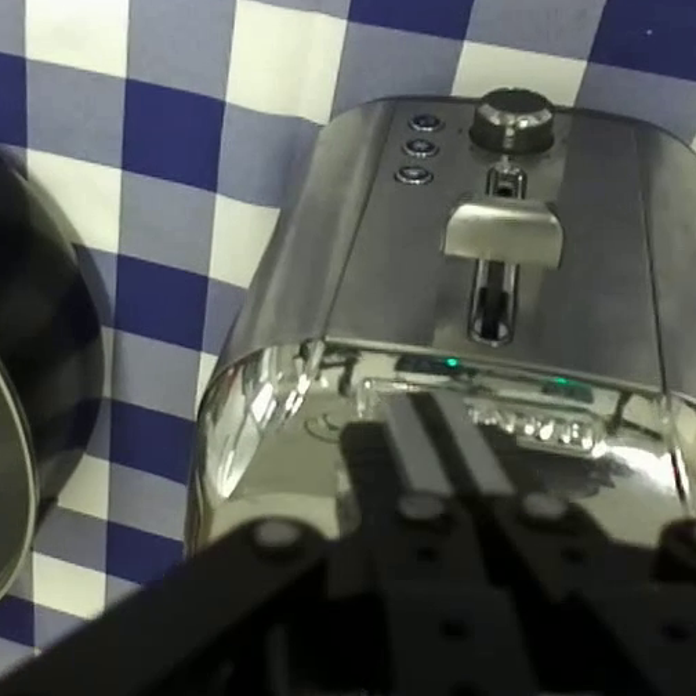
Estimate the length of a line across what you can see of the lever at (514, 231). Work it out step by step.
True size: about 2.8 cm
Edge pixels: (446, 225), (562, 236)
Apparent size = sqrt((562 - 446)^2 + (236 - 225)^2) = 117 px
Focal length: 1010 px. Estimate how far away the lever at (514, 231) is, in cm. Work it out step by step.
Distance = focal length * true size / apparent size = 1010 * 2.8 / 117 = 24.2 cm
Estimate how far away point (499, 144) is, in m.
0.328
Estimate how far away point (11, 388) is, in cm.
37.6
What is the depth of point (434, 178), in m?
0.319
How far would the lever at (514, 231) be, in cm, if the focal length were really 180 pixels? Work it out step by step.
Distance = focal length * true size / apparent size = 180 * 2.8 / 117 = 4.3 cm
